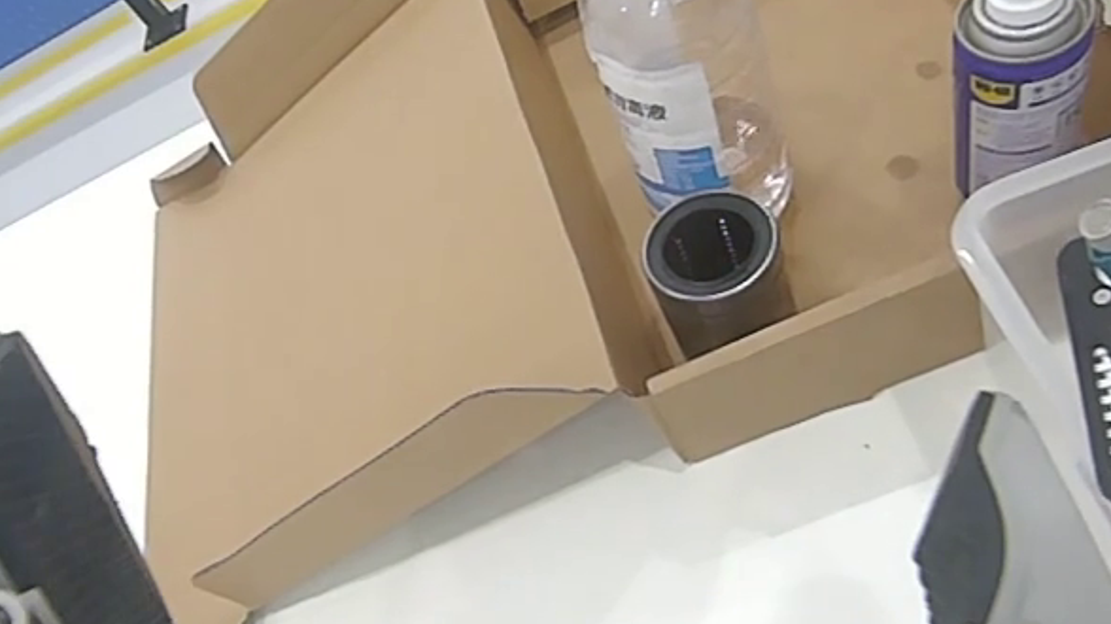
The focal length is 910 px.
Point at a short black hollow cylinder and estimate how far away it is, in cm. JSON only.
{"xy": [720, 263], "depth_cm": 35.2}
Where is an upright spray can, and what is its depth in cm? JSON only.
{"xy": [1019, 63], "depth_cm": 29.5}
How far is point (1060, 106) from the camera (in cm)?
31.0
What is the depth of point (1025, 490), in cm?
10.3
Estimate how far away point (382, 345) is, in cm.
40.7
